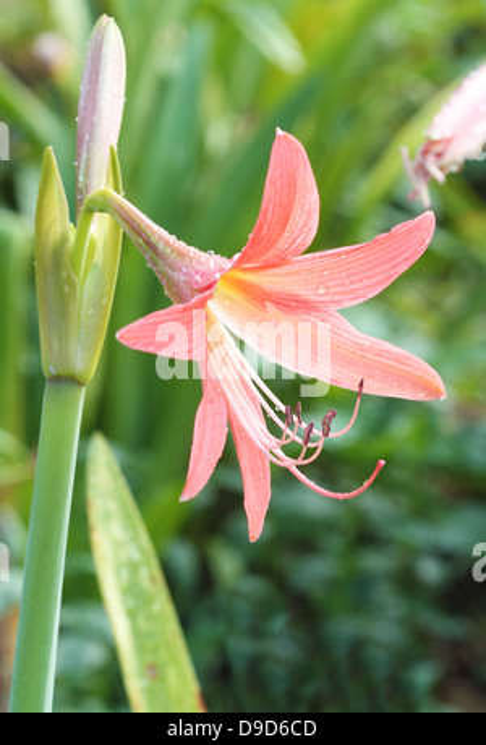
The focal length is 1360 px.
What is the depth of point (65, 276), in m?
0.33
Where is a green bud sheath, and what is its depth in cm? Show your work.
Position in the image: (73, 277)
Opposite edges: (49, 148), (73, 379)
Apparent size = sqrt((73 - 49)**2 + (379 - 148)**2) = 232 px
Physical size ~ 5.7 cm
Depth = focal length * physical size / apparent size = 1360 * 5.7 / 232 = 33.4 cm
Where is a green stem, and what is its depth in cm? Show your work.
Position in the image: (46, 548)
Opposite edges: (29, 710), (65, 379)
Apparent size = sqrt((65 - 29)**2 + (710 - 379)**2) = 333 px
Physical size ~ 8.1 cm
Depth = focal length * physical size / apparent size = 1360 * 8.1 / 333 = 33.1 cm
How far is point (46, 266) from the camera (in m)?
0.33
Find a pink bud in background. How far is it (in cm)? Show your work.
Position in the image: (99, 107)
Opposite edges: (78, 214), (110, 18)
Apparent size = sqrt((110 - 78)**2 + (214 - 18)**2) = 199 px
Physical size ~ 4.9 cm
Depth = focal length * physical size / apparent size = 1360 * 4.9 / 199 = 33.5 cm
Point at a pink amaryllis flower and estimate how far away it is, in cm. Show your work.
Position in the image: (272, 326)
Opposite edges: (253, 540), (279, 131)
Apparent size = sqrt((279 - 253)**2 + (540 - 131)**2) = 410 px
Physical size ~ 10.3 cm
Depth = focal length * physical size / apparent size = 1360 * 10.3 / 410 = 34.2 cm
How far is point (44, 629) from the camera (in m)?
0.33
